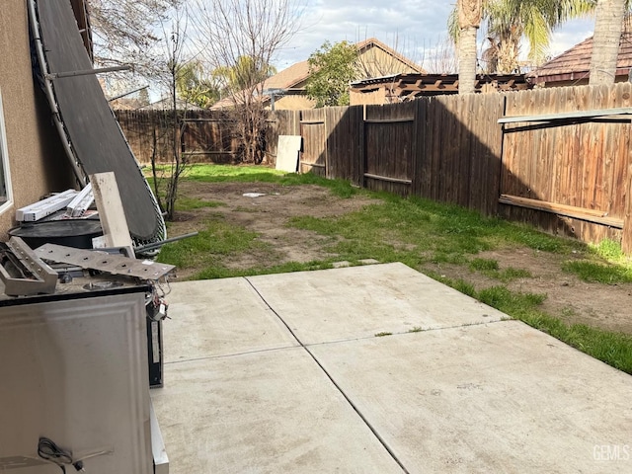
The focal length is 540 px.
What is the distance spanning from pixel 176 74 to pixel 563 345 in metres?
7.53

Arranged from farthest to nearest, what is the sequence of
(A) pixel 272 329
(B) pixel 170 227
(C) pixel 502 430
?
1. (B) pixel 170 227
2. (A) pixel 272 329
3. (C) pixel 502 430

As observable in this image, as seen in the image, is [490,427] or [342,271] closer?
[490,427]

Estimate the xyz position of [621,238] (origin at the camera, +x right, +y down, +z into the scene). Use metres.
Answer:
(3.34, 0.02, 5.93)

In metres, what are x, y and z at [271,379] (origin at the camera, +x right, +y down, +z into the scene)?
(-0.26, 0.82, 3.13)

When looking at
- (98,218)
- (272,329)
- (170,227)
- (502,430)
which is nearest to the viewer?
(502,430)

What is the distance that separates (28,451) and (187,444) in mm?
919

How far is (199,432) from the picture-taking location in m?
2.60

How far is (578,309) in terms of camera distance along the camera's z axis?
4449 mm

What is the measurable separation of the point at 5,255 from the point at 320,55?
70.0 feet

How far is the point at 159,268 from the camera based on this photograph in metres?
1.84

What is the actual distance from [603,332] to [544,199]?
11.5ft

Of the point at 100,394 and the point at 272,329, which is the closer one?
the point at 100,394

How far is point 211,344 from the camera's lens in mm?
3637

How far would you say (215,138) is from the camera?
19.0 m

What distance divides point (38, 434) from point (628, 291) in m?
4.87

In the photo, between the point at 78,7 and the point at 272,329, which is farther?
the point at 78,7

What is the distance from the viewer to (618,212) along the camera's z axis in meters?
5.97

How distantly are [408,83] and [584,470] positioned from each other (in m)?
15.0

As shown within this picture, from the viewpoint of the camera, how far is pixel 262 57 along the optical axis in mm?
17609

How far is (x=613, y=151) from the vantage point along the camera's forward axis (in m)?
6.01

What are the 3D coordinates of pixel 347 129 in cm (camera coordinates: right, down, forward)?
(74, -253, 1283)

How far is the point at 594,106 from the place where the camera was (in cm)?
620
